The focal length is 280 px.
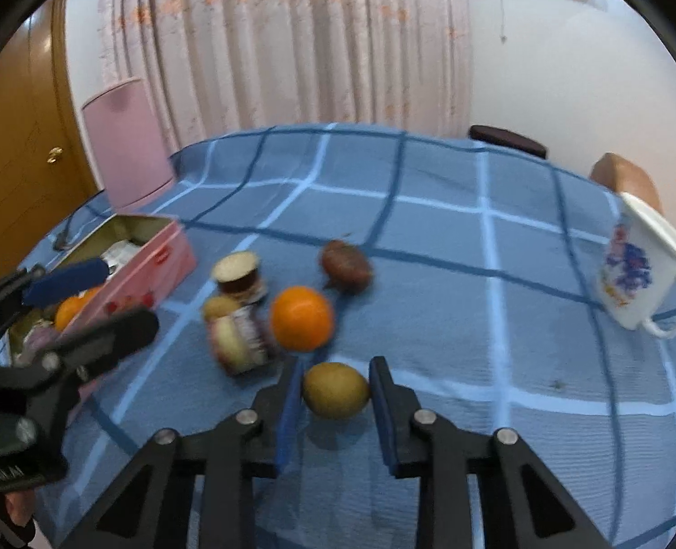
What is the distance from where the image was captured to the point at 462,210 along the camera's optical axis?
0.267 meters

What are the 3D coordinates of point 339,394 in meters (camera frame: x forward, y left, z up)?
(0.101, -0.001, -0.047)

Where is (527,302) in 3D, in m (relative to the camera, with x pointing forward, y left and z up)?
(0.170, -0.141, -0.018)

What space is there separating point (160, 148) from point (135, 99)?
0.359 ft

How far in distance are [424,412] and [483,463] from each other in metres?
0.026

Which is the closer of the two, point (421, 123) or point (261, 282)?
point (261, 282)

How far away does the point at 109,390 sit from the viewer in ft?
0.424

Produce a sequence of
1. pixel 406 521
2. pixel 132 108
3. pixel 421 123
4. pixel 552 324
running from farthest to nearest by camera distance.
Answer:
pixel 421 123, pixel 132 108, pixel 552 324, pixel 406 521

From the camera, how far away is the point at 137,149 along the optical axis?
0.325 metres

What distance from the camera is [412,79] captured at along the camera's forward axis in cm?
146.9

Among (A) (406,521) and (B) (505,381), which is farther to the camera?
(B) (505,381)

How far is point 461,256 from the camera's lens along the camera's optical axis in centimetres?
21.2

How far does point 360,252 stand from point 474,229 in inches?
5.06

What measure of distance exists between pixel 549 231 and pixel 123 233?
49.2 centimetres

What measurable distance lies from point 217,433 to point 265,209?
10.06 inches

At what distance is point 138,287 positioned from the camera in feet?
0.555

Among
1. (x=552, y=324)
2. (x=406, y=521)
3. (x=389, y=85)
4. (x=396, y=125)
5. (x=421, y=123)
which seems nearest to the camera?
(x=406, y=521)

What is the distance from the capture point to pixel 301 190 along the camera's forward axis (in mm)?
312

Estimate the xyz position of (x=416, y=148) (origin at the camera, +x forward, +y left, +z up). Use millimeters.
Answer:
(314, -99, 160)

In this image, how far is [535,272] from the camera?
194 mm

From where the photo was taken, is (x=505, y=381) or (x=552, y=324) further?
(x=552, y=324)

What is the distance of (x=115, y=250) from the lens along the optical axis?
0.256 m

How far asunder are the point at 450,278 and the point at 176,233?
21.9 cm
